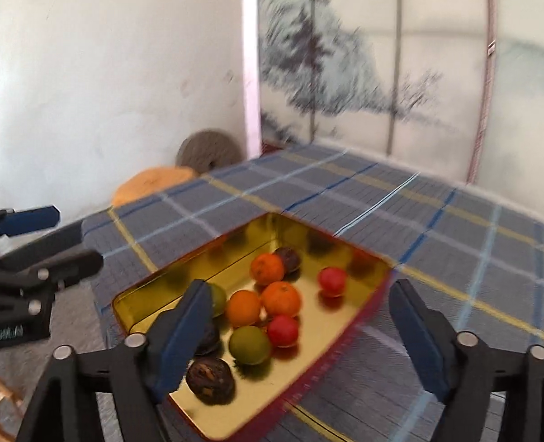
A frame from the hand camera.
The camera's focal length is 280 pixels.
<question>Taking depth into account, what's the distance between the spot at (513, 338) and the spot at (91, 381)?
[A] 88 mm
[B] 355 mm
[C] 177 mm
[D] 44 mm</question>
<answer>B</answer>
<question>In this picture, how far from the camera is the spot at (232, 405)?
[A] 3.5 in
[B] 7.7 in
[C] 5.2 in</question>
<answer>B</answer>
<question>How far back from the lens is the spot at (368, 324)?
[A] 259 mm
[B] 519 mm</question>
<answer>A</answer>
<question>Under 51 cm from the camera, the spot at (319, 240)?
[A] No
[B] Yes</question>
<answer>B</answer>
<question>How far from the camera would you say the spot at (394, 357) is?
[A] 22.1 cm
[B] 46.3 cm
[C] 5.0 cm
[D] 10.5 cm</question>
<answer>A</answer>
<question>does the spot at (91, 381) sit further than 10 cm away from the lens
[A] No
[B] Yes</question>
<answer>A</answer>
